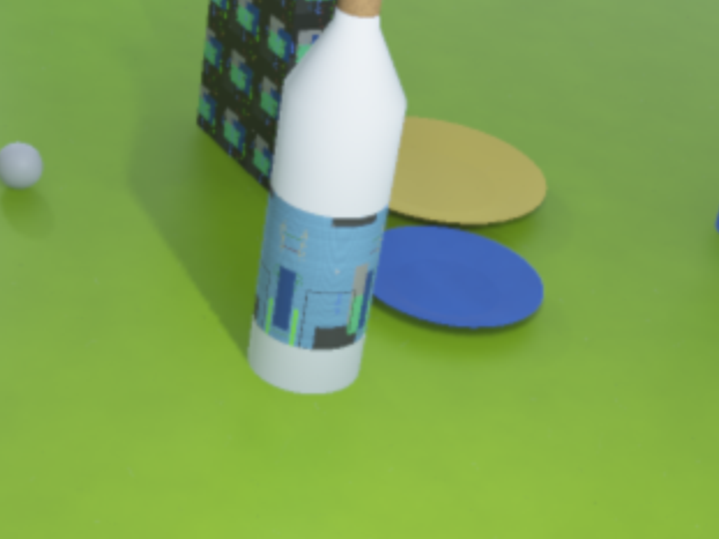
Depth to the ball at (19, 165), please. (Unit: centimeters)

142cm

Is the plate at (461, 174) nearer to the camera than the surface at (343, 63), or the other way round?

the surface at (343, 63)

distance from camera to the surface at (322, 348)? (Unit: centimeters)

122cm

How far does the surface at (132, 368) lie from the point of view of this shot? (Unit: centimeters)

123cm

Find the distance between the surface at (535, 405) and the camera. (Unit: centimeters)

127cm

